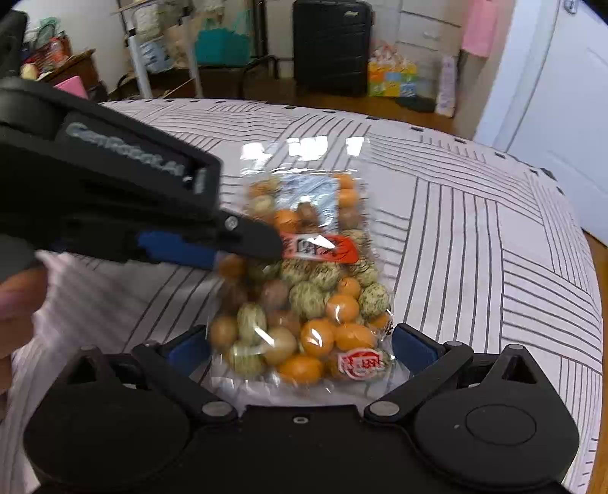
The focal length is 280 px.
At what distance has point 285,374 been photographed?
0.11 meters

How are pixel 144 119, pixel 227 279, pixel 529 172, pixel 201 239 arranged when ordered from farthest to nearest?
1. pixel 144 119
2. pixel 529 172
3. pixel 227 279
4. pixel 201 239

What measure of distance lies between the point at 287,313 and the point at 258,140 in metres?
0.21

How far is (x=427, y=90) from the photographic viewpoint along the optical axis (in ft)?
4.13

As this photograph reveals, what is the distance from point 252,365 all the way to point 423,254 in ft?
0.45

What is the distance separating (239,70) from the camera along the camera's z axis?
1.20 meters

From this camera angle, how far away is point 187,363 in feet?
0.33

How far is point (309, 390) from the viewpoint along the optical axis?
115 mm

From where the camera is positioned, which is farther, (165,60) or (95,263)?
(165,60)

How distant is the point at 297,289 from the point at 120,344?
4.80 inches

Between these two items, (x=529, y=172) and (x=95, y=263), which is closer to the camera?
(x=95, y=263)

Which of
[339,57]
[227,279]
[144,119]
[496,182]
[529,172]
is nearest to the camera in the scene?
[227,279]

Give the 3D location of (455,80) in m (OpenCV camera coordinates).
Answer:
(0.792, -0.936, 1.060)

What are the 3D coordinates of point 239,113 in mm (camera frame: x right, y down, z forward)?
(-80, -197, 328)

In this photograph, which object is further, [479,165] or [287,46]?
[287,46]

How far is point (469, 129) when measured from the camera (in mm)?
930

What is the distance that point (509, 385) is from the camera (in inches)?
2.16

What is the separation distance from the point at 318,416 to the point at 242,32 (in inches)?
66.09

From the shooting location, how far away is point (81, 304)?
16.5cm

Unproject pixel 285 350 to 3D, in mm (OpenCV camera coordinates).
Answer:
(-6, 37, 117)

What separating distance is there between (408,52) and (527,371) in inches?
65.07

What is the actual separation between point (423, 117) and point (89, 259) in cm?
148.4

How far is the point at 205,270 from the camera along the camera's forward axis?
0.18 m
